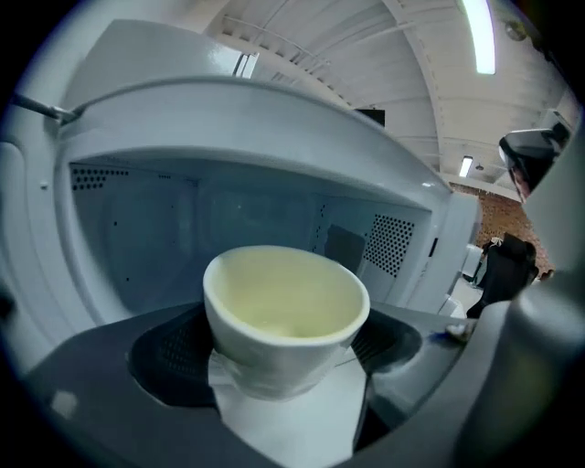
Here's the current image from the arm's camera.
Q1. Estimate the true distance between point (398,283) and point (397,293). (in inches)
A1. 0.6 inches.

Q2. Which of point (397,293) and point (390,131) is at the front, depth-wise?
A2. Point (397,293).

Q3. How far into the scene is point (398,283), counting from the camera in inches?
A3. 5.4 inches.

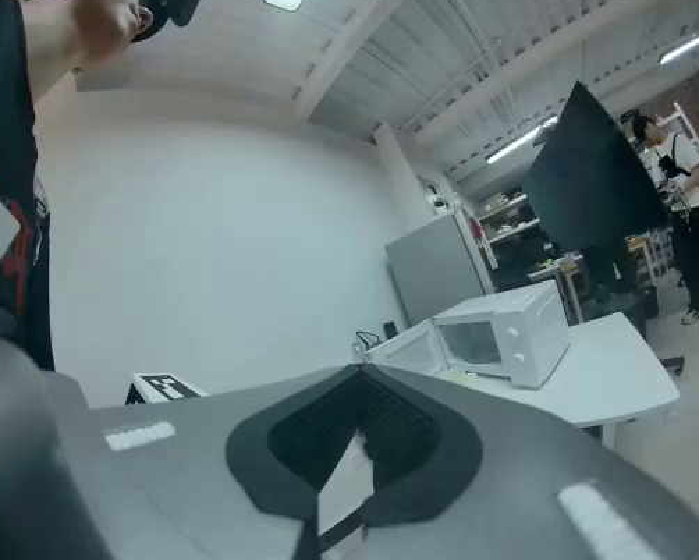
Q4. Estimate the true distance between point (340,273) and point (532,266). (in inches)
A4. 120.6 inches.

Q5. Which of point (532,266) and point (528,305) is at the front, depth-wise?
A5. Point (528,305).

Q6. How far into the scene is point (511,305), counting from the camera in inches?
A6. 22.6 inches.

